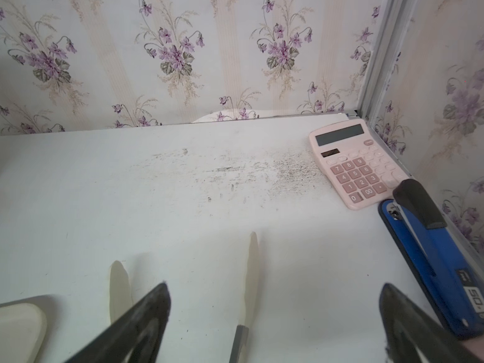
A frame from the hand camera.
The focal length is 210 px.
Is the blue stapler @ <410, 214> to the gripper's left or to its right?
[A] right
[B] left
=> A
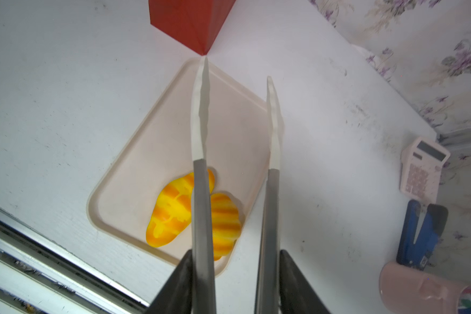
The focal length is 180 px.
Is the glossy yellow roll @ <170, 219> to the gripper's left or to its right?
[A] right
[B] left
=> B
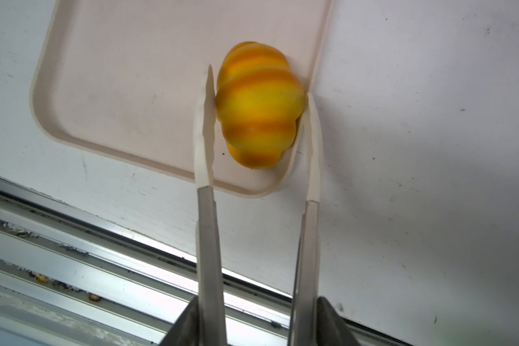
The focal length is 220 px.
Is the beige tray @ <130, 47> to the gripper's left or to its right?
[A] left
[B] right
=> A
